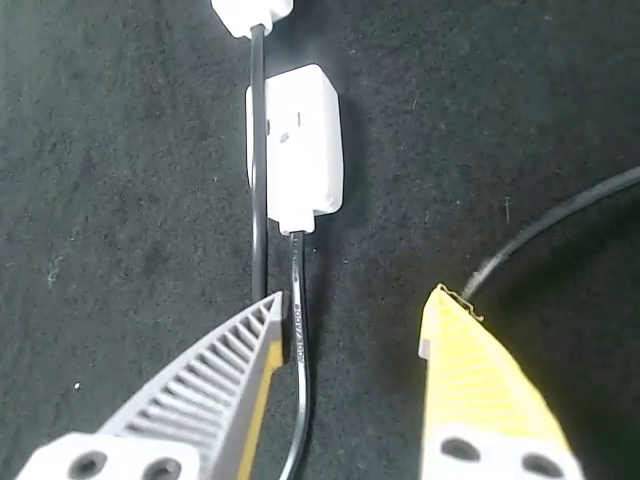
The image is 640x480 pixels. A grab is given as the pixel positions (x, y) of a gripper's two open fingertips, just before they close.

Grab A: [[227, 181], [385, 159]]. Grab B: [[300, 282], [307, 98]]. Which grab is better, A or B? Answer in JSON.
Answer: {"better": "A", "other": "finger_hits_object"}

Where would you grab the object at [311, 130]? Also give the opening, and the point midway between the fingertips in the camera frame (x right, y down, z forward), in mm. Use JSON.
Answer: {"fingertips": [[239, 191], [371, 169]], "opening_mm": 52, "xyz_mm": [-3, -19, 164]}

